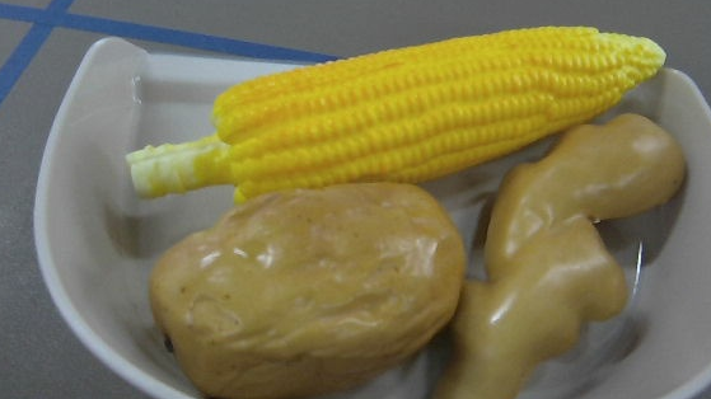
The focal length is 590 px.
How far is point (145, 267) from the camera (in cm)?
21.0
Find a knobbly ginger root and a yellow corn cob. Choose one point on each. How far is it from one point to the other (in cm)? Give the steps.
Knobbly ginger root: at (556, 280), depth ≈ 17.7 cm
Yellow corn cob: at (415, 114), depth ≈ 18.9 cm
Gap across the image ≈ 6.5 cm
Depth gap = 18.9 - 17.7 = 1.2 cm
Total distance = √(gap across the image² + depth gap²) = √(6.5² + 1.2²) = 6.6 cm
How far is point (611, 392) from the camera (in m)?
0.182
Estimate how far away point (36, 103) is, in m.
0.251
